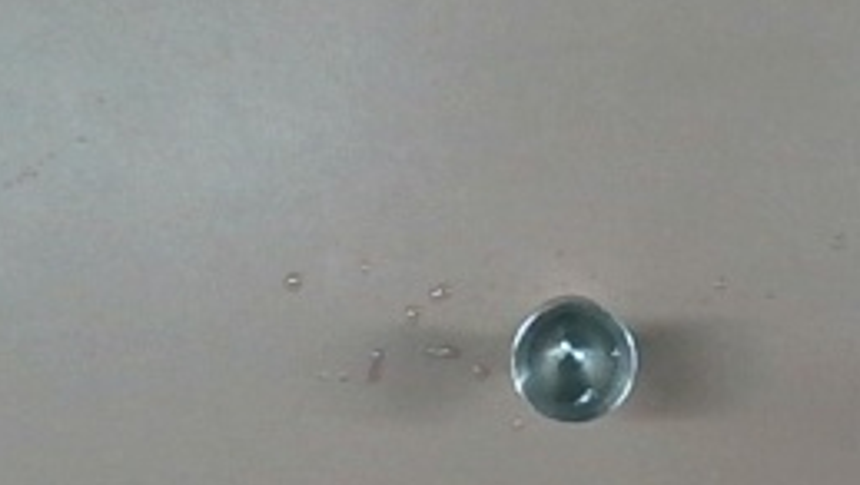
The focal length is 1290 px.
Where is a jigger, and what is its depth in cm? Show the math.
Pixel: (576, 360)
Edge pixels: (528, 318), (618, 407)
Size in pixels = sqrt((618 - 528)**2 + (407 - 318)**2) = 127 px
Physical size ~ 4.9 cm
Depth = focal length * physical size / size in pixels = 1290 * 4.9 / 127 = 49.8 cm
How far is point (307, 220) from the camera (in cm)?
60.4
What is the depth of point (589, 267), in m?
0.607
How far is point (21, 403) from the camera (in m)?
0.617
